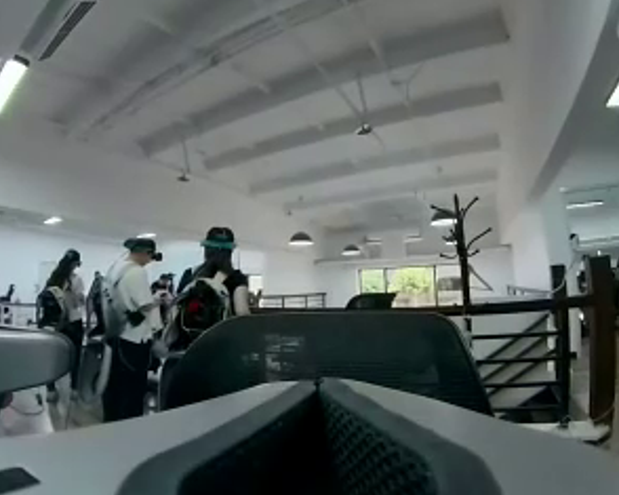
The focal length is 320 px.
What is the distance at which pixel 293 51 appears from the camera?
3087 millimetres

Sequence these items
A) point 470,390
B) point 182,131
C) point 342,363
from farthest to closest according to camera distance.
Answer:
point 182,131 > point 342,363 > point 470,390

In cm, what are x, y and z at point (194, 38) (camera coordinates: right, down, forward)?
(-107.9, -191.6, 254.0)

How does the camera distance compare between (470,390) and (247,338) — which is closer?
(470,390)

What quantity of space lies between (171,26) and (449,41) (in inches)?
107.84

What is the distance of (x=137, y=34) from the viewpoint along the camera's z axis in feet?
8.31

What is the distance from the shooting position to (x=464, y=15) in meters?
2.47

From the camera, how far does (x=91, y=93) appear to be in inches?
132.45

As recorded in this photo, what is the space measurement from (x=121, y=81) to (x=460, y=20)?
378.0 centimetres

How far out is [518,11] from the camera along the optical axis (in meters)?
1.96

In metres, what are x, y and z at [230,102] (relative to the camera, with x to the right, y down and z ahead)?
(-1.095, -1.984, 4.078)

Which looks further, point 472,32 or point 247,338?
point 472,32

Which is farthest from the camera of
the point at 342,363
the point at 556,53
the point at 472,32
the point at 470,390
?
the point at 472,32

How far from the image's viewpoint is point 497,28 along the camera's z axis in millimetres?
2481

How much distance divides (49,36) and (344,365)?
107.95 inches

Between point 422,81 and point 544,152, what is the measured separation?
1878 millimetres

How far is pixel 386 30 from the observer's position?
2.76m

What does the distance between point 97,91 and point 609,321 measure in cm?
550.1

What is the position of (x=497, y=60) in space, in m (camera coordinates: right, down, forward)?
(2.146, -2.117, 2.968)

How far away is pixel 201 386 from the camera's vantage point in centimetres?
35.9

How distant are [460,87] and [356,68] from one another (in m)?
1.50

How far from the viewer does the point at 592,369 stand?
65.64 inches

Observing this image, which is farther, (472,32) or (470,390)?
(472,32)
